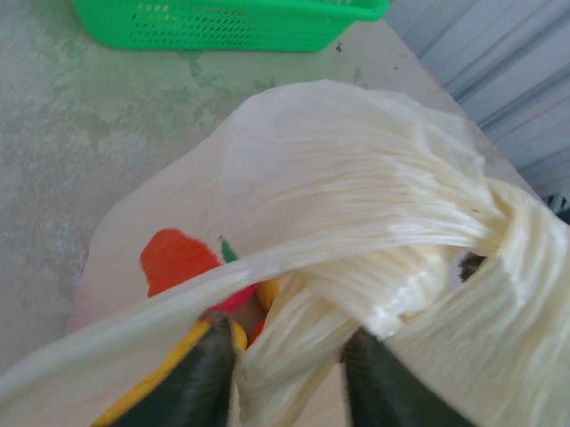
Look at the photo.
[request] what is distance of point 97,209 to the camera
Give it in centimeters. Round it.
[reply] 28 cm
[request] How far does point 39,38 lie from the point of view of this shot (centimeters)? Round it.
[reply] 32 cm
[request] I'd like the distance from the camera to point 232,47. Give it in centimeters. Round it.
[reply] 40 cm
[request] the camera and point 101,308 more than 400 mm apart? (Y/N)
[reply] N
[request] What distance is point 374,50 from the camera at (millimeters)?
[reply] 543 mm
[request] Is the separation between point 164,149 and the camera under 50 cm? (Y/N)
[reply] Y
